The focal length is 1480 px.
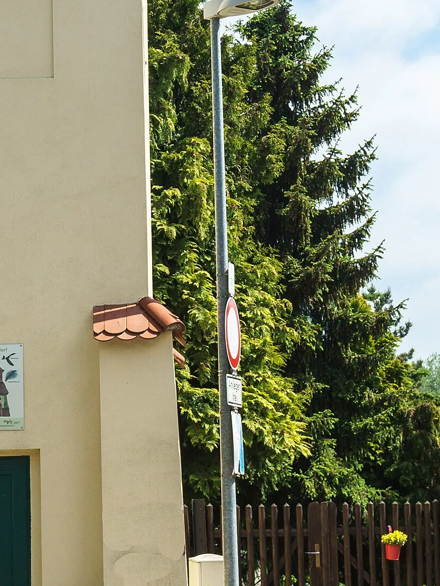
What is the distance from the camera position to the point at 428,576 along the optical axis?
17.2 meters

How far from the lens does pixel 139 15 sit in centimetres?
1398

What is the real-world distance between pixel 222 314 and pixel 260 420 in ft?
38.1

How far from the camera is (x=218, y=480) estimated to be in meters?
23.7

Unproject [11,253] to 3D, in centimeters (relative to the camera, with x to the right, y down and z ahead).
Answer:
(-190, -36, 1348)

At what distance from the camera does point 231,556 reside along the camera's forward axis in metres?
12.7

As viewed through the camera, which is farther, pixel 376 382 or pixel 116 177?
pixel 376 382

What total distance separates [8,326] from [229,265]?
2.16 metres

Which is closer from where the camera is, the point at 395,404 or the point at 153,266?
the point at 153,266

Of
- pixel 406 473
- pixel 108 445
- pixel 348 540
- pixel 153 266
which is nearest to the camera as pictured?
pixel 108 445

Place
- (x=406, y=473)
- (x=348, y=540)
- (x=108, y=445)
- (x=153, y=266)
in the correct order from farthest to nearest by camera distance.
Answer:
(x=406, y=473) → (x=153, y=266) → (x=348, y=540) → (x=108, y=445)

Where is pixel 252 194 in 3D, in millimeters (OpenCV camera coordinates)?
(705, -2172, 32509)

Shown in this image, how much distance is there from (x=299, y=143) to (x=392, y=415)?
22.2 ft

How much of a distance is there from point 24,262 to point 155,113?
1485cm

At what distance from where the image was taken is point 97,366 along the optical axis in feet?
43.9

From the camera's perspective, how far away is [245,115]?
32595mm

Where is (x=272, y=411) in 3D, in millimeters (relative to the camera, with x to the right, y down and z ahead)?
(855, 1944, 24799)

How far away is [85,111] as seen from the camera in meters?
13.7

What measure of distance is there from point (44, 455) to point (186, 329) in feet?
35.7

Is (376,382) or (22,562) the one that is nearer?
(22,562)

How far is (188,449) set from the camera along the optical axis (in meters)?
23.6

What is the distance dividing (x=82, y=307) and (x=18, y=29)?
2.74 metres

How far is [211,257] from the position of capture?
87.3 ft
